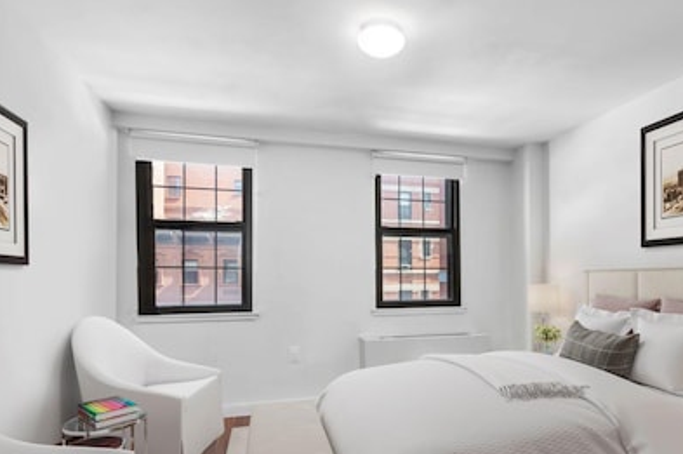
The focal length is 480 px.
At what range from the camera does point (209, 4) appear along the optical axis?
2536 mm

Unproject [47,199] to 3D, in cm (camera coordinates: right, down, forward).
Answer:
(-162, -14, 302)

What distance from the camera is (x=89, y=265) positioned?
3.59 meters

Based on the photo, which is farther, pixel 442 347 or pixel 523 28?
pixel 442 347

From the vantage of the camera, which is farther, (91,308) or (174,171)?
(174,171)

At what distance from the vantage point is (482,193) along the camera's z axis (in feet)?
15.7

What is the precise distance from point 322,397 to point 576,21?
7.98 ft

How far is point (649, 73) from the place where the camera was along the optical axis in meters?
2.97

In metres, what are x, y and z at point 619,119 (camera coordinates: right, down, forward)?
(2.20, -0.85, 3.57)

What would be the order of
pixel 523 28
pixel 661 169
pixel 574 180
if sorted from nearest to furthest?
pixel 523 28 < pixel 661 169 < pixel 574 180

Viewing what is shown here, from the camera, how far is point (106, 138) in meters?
4.06

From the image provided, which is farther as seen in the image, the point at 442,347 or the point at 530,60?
the point at 442,347

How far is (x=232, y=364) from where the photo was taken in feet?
13.9

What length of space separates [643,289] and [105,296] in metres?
3.94

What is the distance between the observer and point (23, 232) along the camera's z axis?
2.66 metres

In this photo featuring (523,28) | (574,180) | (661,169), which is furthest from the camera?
(574,180)

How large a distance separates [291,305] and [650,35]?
11.0 ft

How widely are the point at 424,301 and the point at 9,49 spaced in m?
3.52

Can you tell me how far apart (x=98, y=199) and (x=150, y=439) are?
1.80 metres

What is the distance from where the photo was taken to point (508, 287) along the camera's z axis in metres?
4.75

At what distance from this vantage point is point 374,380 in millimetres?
2464

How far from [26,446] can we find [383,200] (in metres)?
3.42

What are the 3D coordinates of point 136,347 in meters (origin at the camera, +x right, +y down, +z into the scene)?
(-1.40, 0.86, 3.55)
